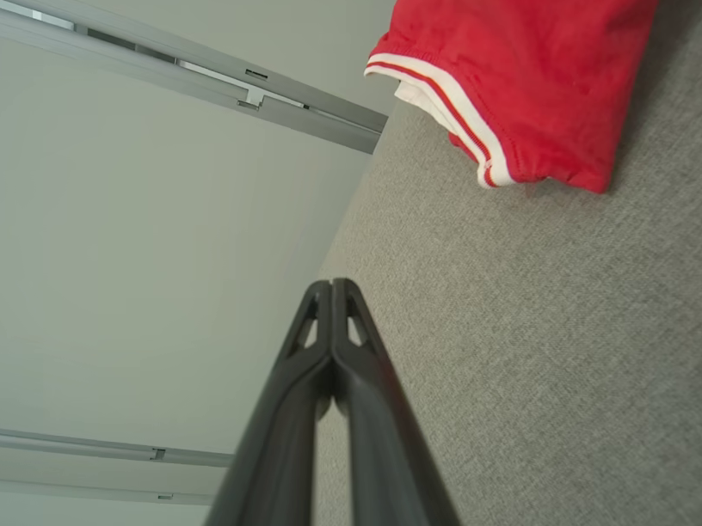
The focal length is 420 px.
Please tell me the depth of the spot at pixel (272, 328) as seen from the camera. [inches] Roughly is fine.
Approximately 34 in.
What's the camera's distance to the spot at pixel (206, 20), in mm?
Close to 548 mm.
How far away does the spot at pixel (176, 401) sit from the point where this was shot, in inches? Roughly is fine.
I'd say 36 in.
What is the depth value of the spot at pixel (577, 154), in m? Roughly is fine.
Its depth is about 0.16 m.
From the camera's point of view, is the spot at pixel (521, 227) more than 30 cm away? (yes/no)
No
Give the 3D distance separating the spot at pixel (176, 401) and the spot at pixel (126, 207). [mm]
Roughly 480 mm in a straight line.
